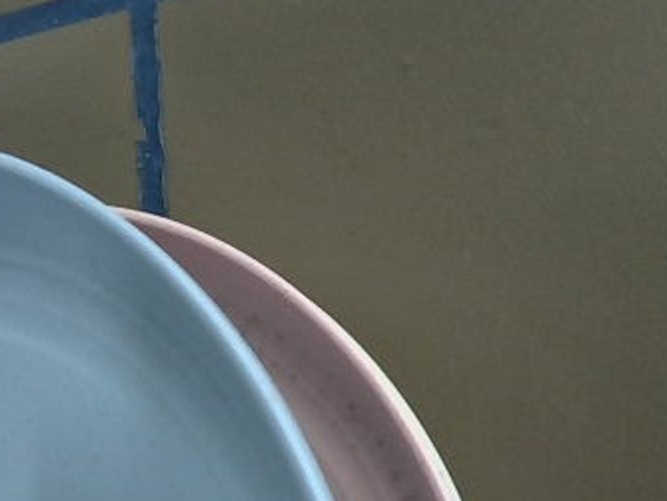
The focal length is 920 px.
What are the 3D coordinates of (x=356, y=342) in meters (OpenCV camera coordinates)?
(0.006, 0.024, 0.245)

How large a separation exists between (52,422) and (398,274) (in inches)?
4.04

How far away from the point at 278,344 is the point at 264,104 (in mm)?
76

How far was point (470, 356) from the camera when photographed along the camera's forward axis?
0.238 meters

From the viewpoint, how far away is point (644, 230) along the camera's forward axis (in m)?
0.228

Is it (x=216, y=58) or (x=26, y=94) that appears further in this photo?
(x=26, y=94)

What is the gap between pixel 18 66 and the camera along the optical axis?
30.1cm

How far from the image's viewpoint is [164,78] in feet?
0.922

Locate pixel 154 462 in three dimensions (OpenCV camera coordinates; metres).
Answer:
(-0.034, 0.040, 0.174)

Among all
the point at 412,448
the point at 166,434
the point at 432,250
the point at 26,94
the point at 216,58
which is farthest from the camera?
the point at 26,94

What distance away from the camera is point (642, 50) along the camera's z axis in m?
0.234

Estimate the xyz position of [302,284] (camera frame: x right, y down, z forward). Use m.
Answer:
(-0.009, 0.009, 0.256)

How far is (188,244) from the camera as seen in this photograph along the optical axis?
23.3 cm

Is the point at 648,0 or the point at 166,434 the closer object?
the point at 166,434

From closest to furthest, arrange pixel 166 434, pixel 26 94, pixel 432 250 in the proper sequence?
pixel 166 434 → pixel 432 250 → pixel 26 94

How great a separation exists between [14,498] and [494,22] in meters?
0.167

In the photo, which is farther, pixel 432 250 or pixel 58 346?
pixel 432 250

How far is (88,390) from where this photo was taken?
17.9cm

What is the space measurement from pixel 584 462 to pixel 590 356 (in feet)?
0.084

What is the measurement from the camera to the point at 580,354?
23.0 centimetres

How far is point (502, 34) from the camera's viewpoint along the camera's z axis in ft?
0.809

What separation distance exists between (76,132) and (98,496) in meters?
0.145

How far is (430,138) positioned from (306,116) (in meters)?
0.037
